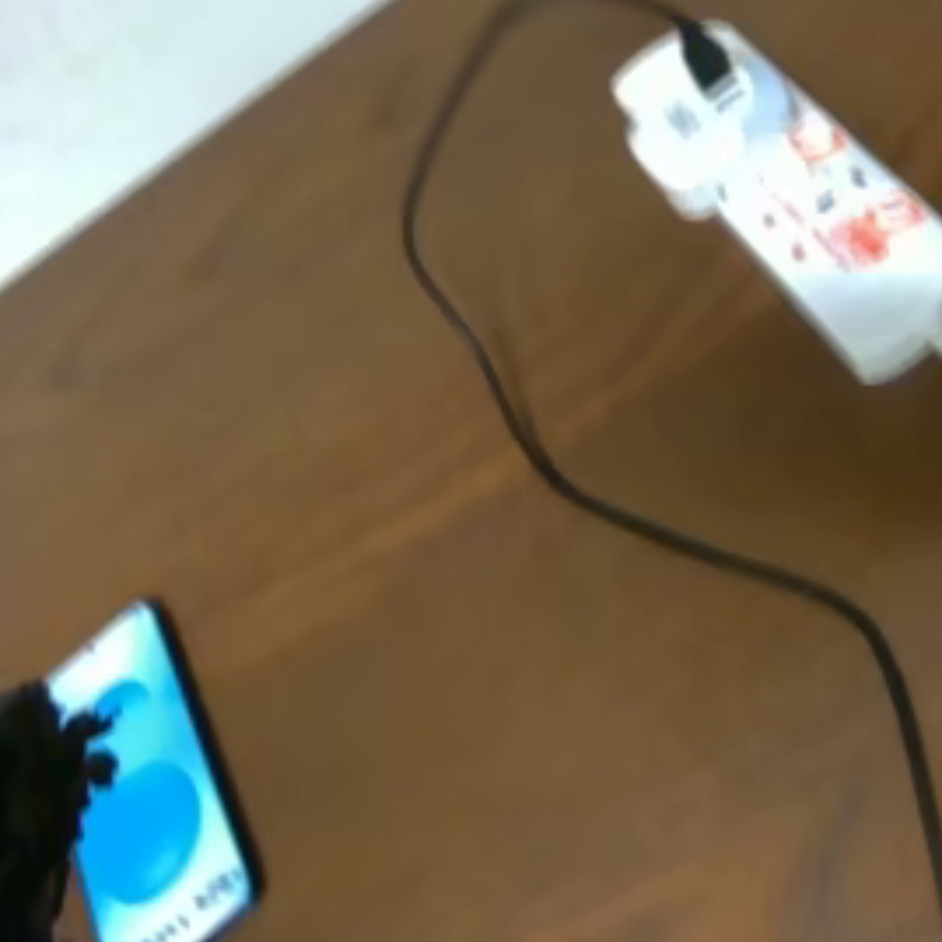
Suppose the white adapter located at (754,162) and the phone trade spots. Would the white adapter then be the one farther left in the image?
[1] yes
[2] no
1
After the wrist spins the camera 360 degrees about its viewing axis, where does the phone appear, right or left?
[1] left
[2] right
1
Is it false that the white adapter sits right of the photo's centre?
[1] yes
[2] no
2
